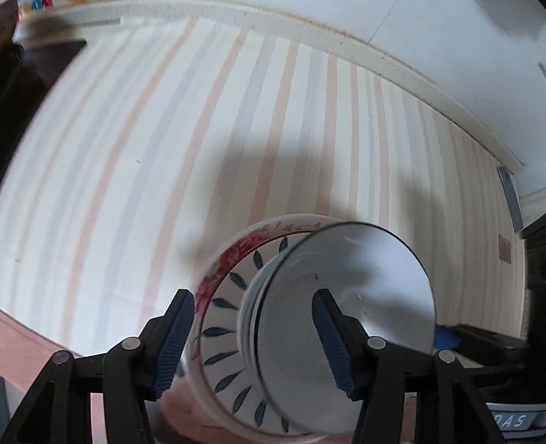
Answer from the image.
Depth-wise, the top bowl at (x=354, y=309) exceeds the spot at pixel (x=389, y=352) by 7.2 cm.
The camera's distance to the spot at pixel (x=243, y=141) is greater than its distance to the spot at pixel (x=139, y=340) by 18.3 cm.
The vector from the top bowl at (x=354, y=309) to the spot at pixel (x=139, y=340) has a length of 12.0 cm.
Of the two, the spot at pixel (x=363, y=216) and the spot at pixel (x=393, y=327), the one nearest the camera is the spot at pixel (x=393, y=327).
